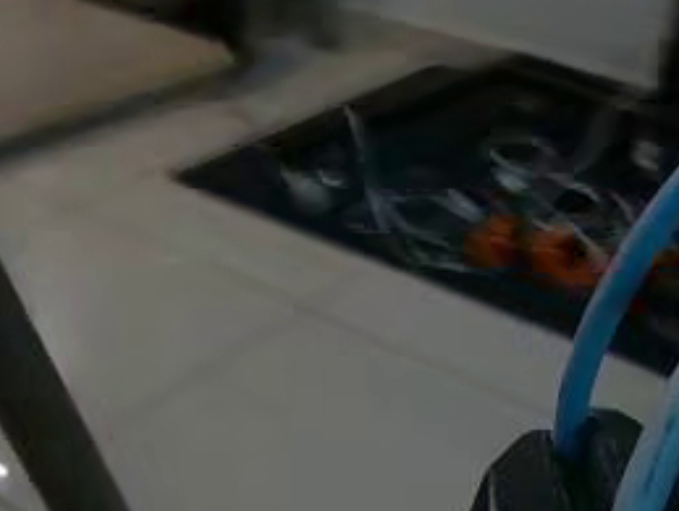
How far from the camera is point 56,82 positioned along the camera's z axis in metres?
0.589

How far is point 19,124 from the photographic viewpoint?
21.51 inches

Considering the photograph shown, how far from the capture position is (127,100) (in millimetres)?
578

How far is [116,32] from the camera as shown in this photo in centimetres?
65.2

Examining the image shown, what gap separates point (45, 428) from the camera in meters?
0.686
